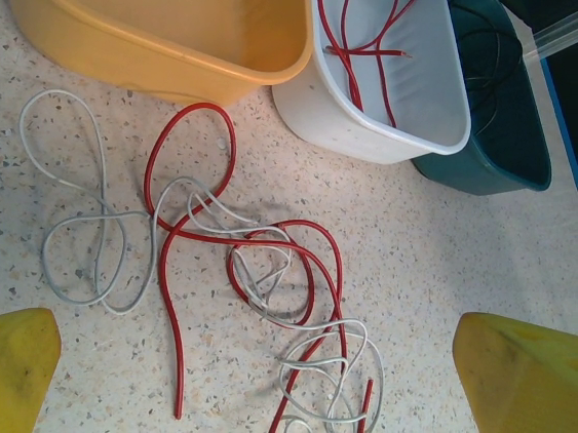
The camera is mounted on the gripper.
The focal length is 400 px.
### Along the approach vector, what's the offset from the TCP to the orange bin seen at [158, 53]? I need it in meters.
roughly 0.119 meters

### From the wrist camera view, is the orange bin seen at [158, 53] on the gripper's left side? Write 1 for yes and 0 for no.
1

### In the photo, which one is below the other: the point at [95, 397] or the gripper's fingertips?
the point at [95, 397]

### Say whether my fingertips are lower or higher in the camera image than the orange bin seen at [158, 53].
lower

